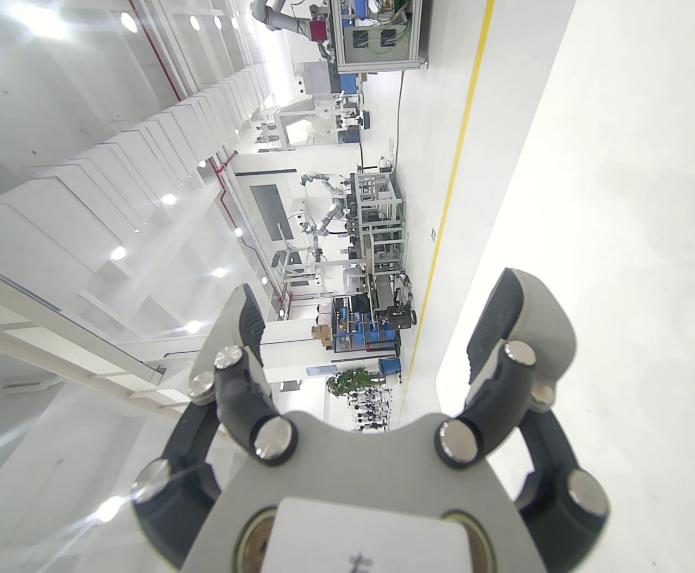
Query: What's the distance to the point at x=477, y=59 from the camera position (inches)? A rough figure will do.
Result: 62
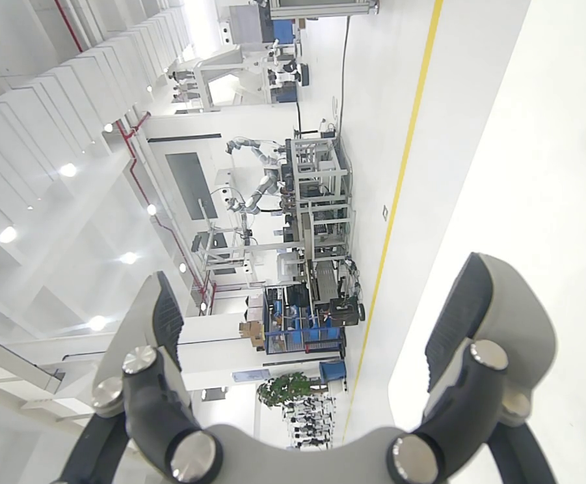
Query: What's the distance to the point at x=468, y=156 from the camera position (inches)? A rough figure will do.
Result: 56
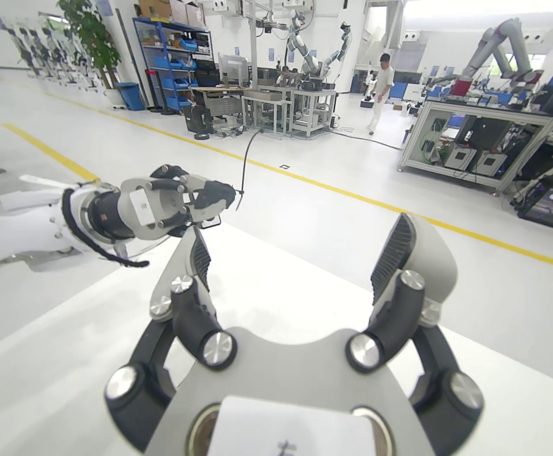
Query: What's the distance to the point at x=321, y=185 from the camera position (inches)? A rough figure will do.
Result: 93
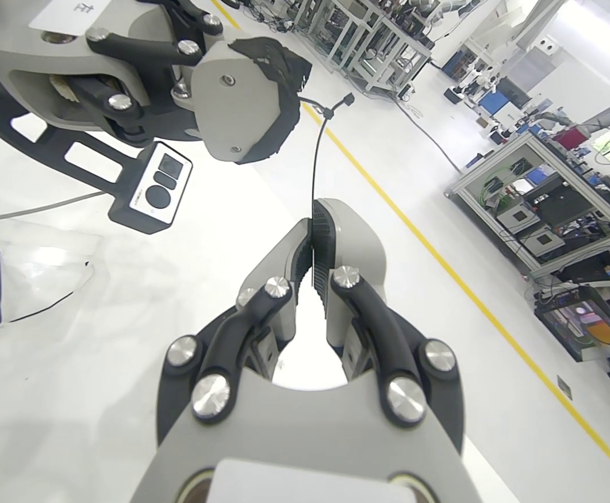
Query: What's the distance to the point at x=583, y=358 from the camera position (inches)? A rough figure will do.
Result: 89
